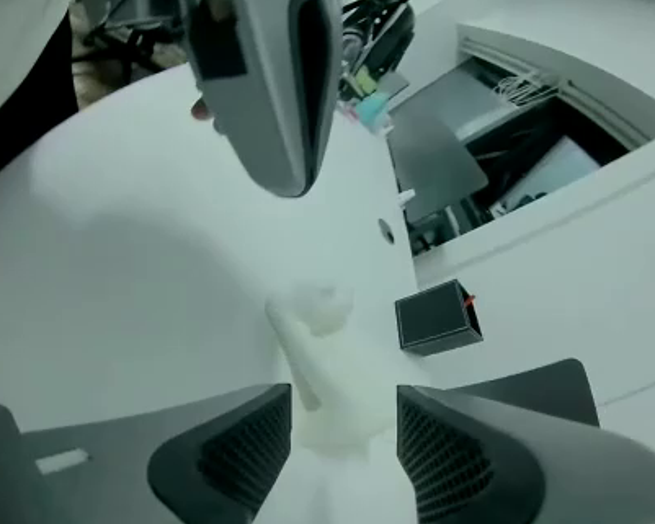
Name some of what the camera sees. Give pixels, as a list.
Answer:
- desk (97, 278)

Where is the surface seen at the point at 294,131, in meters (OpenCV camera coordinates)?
(-0.012, -0.047, 0.082)

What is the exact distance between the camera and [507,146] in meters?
1.134

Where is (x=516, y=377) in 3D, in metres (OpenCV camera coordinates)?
(0.284, 0.177, 0.293)

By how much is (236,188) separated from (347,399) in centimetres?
23.4

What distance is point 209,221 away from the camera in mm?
216

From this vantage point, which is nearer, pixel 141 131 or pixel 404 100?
pixel 141 131

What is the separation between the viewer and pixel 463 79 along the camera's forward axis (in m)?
1.753

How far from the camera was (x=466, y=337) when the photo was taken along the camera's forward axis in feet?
1.102

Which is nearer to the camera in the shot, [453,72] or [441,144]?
[441,144]

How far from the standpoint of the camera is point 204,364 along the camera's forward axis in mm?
163

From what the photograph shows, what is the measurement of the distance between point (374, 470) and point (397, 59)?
106.5 centimetres

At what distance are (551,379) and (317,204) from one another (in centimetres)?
43.6

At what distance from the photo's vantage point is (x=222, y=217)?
0.751 ft

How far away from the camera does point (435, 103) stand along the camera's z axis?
1864 mm

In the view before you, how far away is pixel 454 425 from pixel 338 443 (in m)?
0.157

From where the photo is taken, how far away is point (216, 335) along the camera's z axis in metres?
0.179

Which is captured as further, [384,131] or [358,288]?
[384,131]
